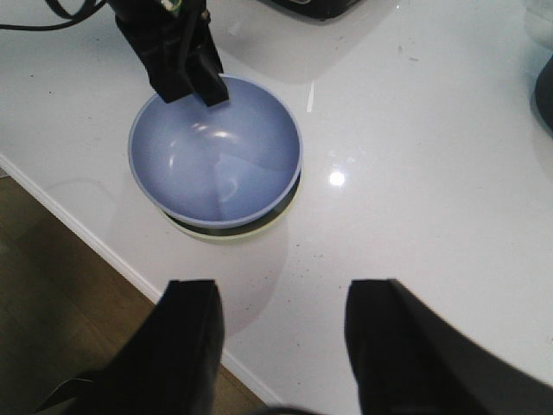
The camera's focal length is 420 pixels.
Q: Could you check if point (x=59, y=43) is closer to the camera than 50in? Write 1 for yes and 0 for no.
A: 1
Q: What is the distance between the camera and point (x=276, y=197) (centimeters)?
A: around 34.3cm
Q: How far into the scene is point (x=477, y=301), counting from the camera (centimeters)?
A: around 37.4cm
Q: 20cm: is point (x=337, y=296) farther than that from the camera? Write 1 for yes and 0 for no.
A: 1
